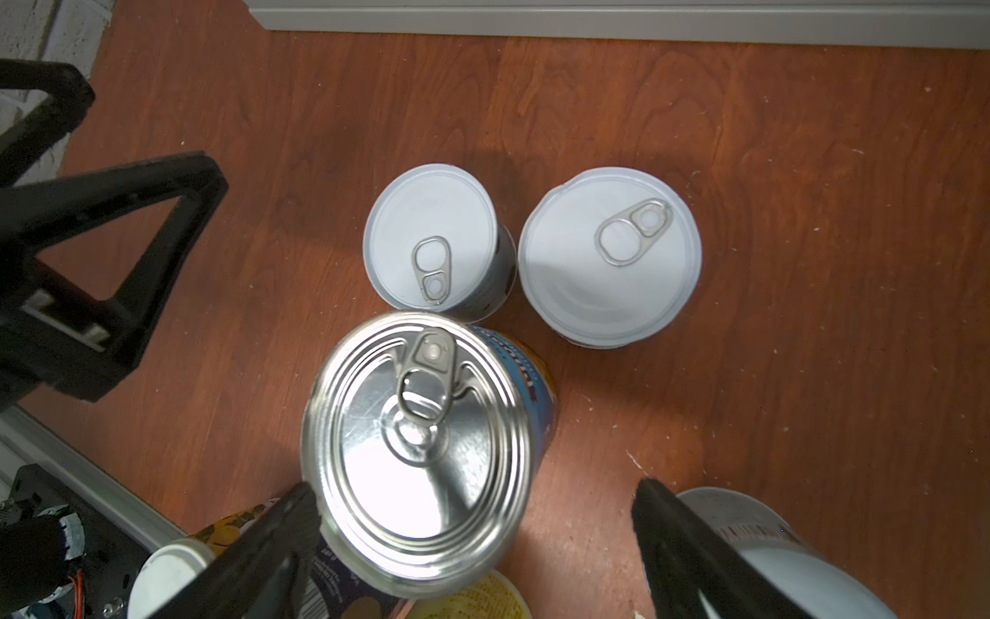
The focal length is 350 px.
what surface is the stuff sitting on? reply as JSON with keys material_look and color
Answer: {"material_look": "wood grain", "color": "reddish brown"}
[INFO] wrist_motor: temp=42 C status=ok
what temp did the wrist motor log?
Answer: 42 C
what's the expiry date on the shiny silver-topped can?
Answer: Can't tell from this photo.
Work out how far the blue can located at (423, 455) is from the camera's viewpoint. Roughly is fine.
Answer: 12cm.
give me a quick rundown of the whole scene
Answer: Looking down at several pull-tab cans on a reddish-brown wood-look surface, two with white lids and one with a shiny silver lid. More containers are partly visible along the bottom edge, and dark gripper fingers poke in there too. There's a black frame-like part on the left and a grey edge strip along the top.
